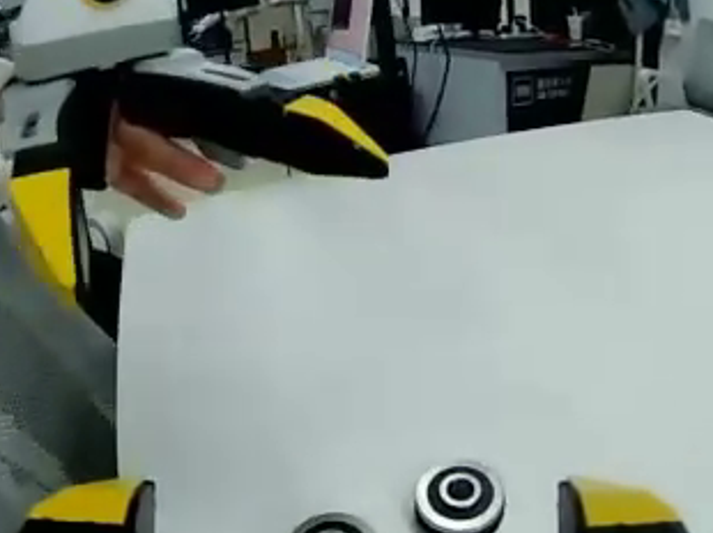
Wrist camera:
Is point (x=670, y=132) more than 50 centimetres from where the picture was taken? Yes
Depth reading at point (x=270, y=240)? 49.7 centimetres
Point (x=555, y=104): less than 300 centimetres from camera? Yes
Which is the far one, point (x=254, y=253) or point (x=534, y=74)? Point (x=534, y=74)
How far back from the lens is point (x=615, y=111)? 219.4 centimetres
